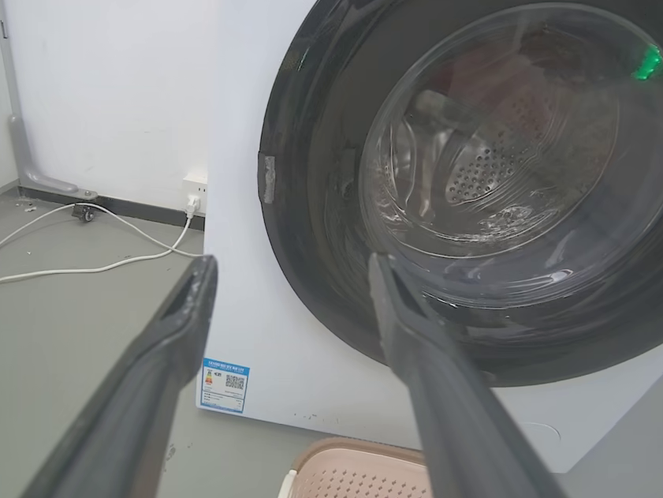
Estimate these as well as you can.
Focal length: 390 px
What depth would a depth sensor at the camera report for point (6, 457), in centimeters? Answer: 52.6 cm.
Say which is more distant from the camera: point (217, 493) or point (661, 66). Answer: Point (217, 493).
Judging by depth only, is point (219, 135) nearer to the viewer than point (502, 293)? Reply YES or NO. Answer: YES.
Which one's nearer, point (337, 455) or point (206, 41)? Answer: Point (337, 455).
